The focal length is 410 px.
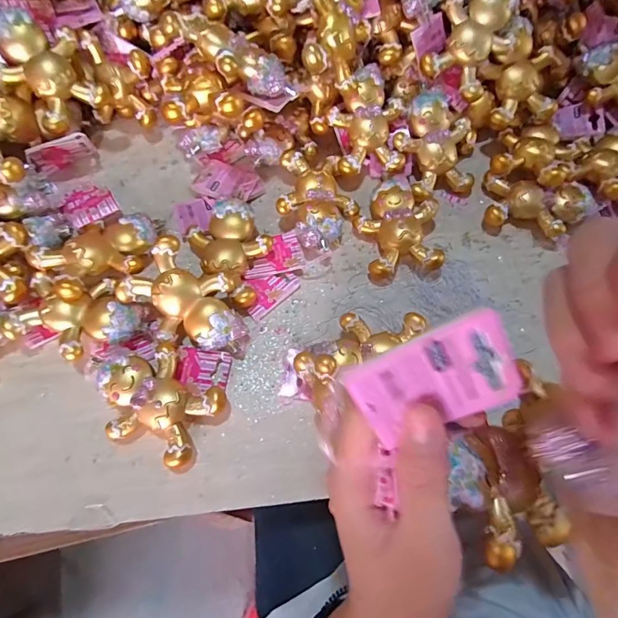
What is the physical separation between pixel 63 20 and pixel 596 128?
59.0cm

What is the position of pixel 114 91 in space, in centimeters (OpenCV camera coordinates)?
(-20.0, -22.3, 43.2)

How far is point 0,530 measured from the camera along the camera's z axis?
0.321m

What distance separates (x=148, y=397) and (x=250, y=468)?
10.3 centimetres

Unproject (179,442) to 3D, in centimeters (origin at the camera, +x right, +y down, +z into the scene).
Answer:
(-10.5, 10.9, 32.8)

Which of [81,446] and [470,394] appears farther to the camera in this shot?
[81,446]

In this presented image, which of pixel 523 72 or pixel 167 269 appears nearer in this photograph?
pixel 167 269

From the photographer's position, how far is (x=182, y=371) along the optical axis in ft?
1.196

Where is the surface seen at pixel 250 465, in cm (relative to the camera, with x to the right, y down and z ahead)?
(-4.9, 13.3, 34.0)

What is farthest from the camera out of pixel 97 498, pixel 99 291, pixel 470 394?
pixel 99 291

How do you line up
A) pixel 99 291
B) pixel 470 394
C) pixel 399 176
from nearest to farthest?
1. pixel 470 394
2. pixel 99 291
3. pixel 399 176

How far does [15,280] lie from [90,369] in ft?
0.347

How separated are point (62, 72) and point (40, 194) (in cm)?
12.1

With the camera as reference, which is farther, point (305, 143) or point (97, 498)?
point (305, 143)

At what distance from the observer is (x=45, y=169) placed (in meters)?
0.446

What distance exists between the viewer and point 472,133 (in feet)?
1.539

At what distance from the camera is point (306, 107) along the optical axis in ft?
1.501

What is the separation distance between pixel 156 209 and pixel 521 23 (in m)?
0.426

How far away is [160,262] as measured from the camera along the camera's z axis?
0.359 meters

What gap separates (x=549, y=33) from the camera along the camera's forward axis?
457mm

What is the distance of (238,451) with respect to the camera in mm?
343

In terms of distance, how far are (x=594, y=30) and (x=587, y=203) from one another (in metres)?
0.227

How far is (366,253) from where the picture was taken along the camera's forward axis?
42.4cm
